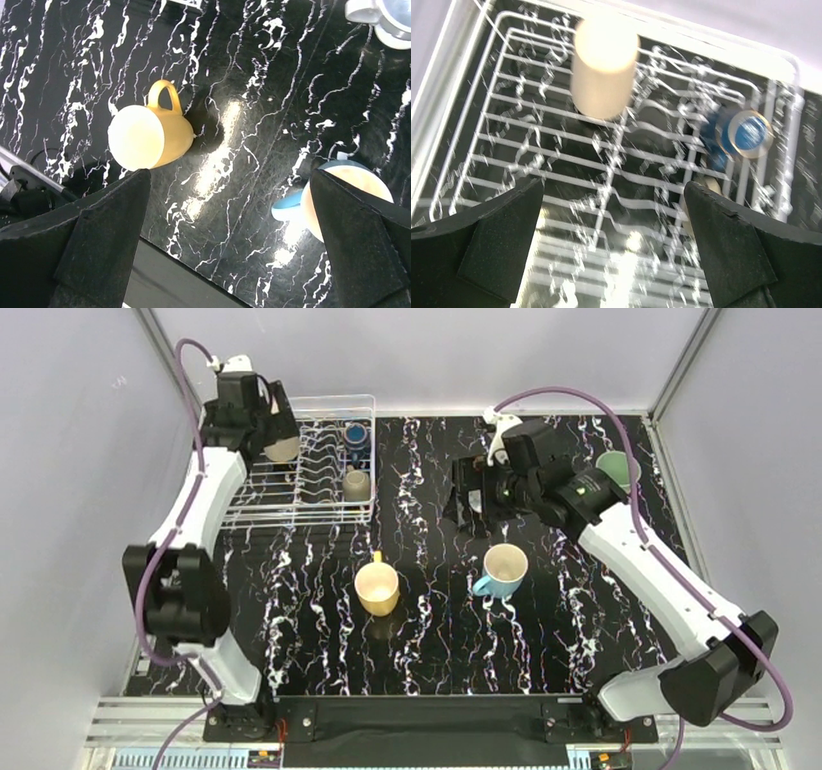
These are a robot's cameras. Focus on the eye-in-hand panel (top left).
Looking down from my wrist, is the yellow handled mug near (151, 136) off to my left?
Yes.
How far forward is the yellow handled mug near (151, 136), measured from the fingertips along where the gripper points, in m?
0.138 m.
